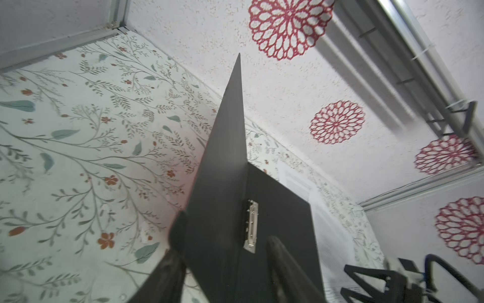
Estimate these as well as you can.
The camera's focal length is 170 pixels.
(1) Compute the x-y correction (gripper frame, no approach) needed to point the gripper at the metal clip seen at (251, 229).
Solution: Right 48 millimetres; down 191 millimetres.
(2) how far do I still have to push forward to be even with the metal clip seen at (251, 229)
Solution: 169 millimetres.
